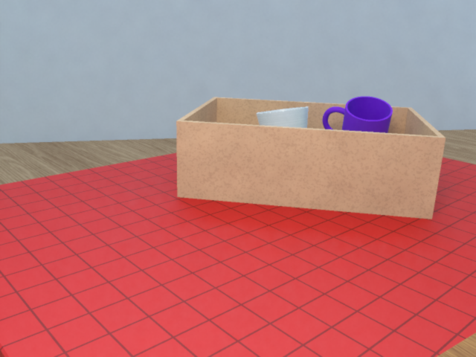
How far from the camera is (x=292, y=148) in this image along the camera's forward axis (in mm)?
682

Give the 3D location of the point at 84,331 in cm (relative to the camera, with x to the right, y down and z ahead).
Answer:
(-13.4, 13.3, 41.1)

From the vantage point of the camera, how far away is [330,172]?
2.242 feet

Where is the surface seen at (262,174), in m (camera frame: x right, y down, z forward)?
(0.037, -0.006, 0.702)

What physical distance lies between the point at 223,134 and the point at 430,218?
0.323m

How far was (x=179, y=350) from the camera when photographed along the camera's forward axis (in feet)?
1.281

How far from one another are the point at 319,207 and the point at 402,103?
379.7 centimetres

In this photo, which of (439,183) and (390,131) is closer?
(439,183)

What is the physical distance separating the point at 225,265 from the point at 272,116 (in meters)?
0.293

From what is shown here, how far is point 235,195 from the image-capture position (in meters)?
0.719

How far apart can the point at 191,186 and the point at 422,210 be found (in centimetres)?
34.3

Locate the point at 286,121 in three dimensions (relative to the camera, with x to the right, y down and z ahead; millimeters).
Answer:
(76, -89, 736)

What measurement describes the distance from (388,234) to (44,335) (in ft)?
1.412

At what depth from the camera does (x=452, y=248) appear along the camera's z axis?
589mm

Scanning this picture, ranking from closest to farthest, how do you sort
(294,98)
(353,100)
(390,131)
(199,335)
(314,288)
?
(199,335)
(314,288)
(353,100)
(390,131)
(294,98)

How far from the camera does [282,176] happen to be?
27.47 inches

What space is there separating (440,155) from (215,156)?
1.045 feet

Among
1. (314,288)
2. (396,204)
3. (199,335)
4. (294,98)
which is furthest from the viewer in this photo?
(294,98)

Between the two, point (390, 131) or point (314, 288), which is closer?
point (314, 288)

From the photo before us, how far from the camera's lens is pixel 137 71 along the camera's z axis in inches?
139.32

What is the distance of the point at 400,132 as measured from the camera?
895mm

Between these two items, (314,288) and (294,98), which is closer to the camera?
(314,288)

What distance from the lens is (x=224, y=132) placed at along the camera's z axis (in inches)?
27.25
